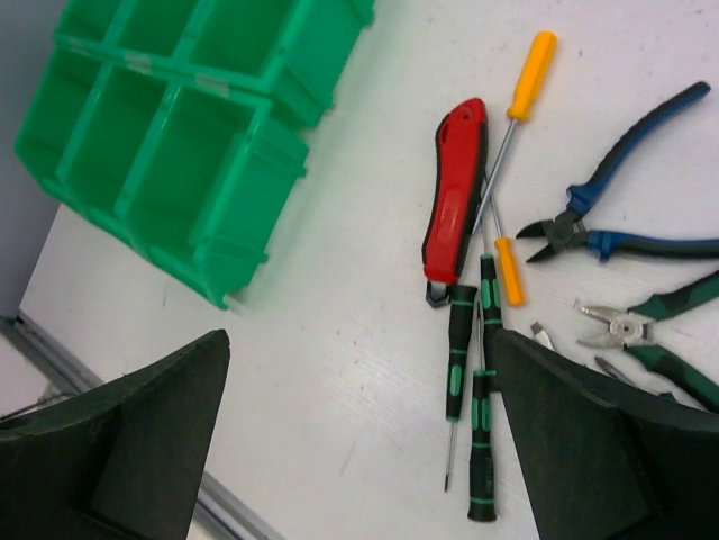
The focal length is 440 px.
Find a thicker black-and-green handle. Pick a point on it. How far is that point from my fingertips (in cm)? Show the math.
Where the fingertips would meet: pixel (359, 342), depth: about 14.9 cm
Thicker black-and-green handle: pixel (463, 295), depth: about 31.5 cm
Ahead = object depth - fingertip depth = 31.5 - 14.9 = 16.6 cm
Right of the fingertips: about 7.2 cm
Down from the fingertips: about -0.7 cm
Total distance = sqrt(ahead^2 + right^2 + down^2) = sqrt(16.6^2 + 7.2^2 + (-0.7)^2) = 18.1 cm
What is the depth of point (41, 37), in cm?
55.0
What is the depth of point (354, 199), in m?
0.388
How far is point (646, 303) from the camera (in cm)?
26.7
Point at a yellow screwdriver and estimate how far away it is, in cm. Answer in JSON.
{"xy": [543, 50], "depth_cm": 32.0}
